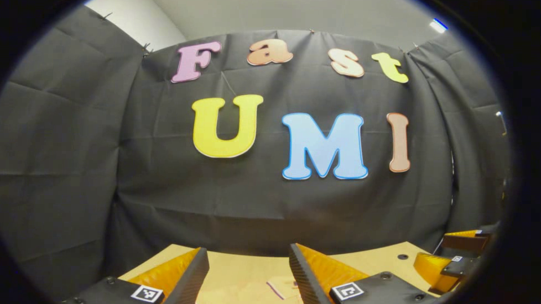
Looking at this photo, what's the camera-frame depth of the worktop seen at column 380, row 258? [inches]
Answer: 20.6 inches
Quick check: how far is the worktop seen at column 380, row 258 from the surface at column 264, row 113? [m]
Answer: 0.958 meters
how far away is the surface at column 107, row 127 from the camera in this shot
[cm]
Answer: 74.8 centimeters
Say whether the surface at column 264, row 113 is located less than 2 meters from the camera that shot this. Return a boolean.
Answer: true
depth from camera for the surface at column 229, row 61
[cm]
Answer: 98.8 centimeters
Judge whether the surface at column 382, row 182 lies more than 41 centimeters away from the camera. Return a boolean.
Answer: true
